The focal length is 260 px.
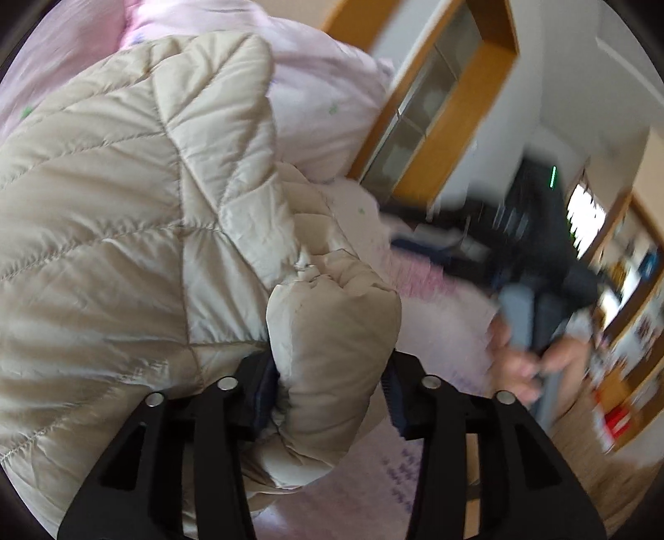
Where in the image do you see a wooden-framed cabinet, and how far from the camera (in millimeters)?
(448, 104), 1384 millimeters

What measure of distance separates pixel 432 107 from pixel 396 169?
1.779 feet

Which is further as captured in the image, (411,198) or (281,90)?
(411,198)

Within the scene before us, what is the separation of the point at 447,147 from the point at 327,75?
152.3 cm

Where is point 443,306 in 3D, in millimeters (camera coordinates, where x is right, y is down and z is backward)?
(192, 62, -404)

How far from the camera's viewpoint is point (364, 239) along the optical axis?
0.461m

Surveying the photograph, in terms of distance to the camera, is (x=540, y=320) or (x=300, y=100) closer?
(x=540, y=320)

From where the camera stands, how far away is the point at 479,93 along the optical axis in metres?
1.205

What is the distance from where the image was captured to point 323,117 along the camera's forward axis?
0.392m

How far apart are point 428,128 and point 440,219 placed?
5.915ft

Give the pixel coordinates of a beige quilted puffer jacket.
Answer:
(125, 216)

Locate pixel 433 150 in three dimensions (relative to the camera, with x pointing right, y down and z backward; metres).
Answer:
(0.730, -0.847, -1.572)

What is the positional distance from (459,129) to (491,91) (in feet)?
1.338

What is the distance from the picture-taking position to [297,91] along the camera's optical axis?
12.95 inches

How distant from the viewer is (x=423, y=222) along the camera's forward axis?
175 millimetres

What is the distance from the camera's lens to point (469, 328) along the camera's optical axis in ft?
1.305

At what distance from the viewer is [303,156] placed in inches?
17.67

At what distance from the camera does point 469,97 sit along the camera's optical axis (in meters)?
1.267

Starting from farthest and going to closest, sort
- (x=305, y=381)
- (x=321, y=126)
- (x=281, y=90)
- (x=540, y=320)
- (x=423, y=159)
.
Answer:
(x=423, y=159)
(x=321, y=126)
(x=281, y=90)
(x=540, y=320)
(x=305, y=381)
